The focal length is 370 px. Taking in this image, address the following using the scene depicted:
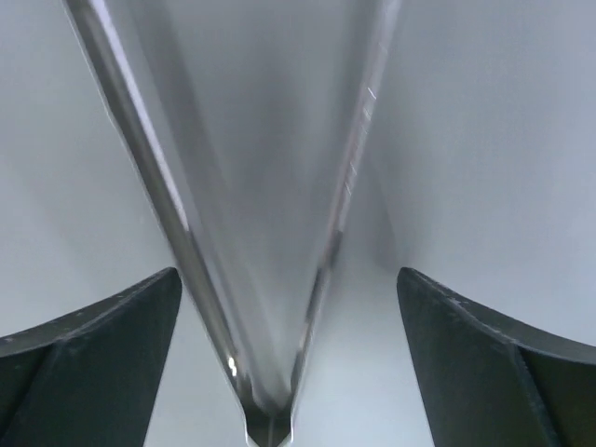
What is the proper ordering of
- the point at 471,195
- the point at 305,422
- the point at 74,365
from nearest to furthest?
the point at 74,365 < the point at 471,195 < the point at 305,422

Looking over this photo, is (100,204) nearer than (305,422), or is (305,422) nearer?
(100,204)

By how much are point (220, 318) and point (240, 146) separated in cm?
7.9

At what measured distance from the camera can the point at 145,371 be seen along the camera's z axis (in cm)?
11.3

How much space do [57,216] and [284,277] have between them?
0.330 ft

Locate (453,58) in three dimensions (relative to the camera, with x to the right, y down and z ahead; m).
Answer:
(0.054, -0.058, 0.125)

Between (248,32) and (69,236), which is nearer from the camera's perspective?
(248,32)

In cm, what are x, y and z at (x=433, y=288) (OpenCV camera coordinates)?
(4.4, 2.0, 11.8)

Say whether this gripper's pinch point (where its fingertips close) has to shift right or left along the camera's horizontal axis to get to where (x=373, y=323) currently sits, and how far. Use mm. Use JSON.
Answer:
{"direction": "right", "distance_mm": 38}

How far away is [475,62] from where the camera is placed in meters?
0.126

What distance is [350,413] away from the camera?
0.183 m

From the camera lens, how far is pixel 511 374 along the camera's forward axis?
7.3 centimetres

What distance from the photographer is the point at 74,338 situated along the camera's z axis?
77 mm

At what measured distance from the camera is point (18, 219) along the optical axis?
0.511 ft

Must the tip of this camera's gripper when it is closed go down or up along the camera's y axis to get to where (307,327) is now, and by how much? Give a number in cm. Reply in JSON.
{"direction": "down", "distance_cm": 2.6}

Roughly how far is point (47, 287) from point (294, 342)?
0.117 meters

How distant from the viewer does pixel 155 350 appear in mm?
121

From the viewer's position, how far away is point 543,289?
0.154 metres

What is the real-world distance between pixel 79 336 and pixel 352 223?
101 mm

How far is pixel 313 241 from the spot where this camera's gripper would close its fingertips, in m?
0.017

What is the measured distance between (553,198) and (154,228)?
0.529 feet

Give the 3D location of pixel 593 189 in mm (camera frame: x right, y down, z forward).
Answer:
(114, -14, 138)

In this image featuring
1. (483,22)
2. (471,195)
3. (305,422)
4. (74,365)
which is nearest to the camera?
(74,365)

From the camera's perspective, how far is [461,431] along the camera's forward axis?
0.309 feet

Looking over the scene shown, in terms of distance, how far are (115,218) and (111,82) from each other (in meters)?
0.054

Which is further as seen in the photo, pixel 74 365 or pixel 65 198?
pixel 65 198

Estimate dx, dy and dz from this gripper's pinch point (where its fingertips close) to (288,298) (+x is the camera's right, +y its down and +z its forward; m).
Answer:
(-0.001, 0.012, 0.013)
